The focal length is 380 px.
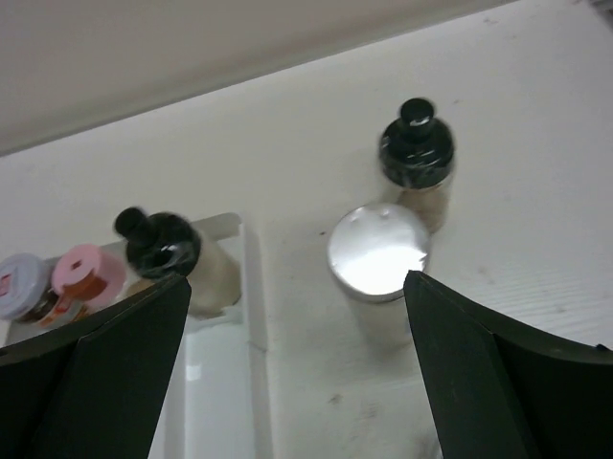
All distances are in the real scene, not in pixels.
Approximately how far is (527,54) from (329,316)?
38.4cm

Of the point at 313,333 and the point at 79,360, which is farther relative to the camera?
the point at 313,333

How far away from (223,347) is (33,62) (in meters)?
0.464

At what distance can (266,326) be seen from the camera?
0.363 metres

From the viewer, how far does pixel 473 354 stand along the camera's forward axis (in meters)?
0.086

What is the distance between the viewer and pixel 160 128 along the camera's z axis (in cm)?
53.4

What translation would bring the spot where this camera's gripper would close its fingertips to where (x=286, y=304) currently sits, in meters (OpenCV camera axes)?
(-0.016, 0.051, 0.220)

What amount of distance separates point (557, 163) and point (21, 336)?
58.1 cm

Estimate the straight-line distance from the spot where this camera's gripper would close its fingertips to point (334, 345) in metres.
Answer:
0.210

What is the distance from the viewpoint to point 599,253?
1.053ft

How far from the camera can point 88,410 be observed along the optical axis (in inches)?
3.23

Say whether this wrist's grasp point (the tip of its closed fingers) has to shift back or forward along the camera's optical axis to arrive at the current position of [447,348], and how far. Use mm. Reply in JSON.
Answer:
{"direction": "back", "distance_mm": 47}

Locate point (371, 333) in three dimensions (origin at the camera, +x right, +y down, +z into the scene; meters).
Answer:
(0.055, 0.088, 0.329)

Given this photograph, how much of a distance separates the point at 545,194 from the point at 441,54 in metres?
0.227

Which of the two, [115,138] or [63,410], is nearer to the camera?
[63,410]

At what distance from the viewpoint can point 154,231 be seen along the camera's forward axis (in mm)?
282

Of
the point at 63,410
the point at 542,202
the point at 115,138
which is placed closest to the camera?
the point at 63,410

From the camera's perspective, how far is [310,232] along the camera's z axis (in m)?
0.399

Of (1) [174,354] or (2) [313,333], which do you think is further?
(2) [313,333]

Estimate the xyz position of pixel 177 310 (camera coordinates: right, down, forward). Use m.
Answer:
(-0.047, 0.028, 0.136)

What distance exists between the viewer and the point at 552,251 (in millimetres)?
331

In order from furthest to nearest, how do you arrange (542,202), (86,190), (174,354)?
(86,190) > (542,202) > (174,354)

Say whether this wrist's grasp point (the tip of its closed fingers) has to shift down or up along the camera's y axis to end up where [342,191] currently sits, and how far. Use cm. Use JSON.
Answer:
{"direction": "up", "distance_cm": 6.4}

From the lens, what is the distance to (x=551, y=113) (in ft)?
1.293

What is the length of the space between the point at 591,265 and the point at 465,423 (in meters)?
0.305

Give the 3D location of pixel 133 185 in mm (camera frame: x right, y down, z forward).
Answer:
(-230, -62, 494)

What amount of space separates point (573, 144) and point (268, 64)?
0.395 meters
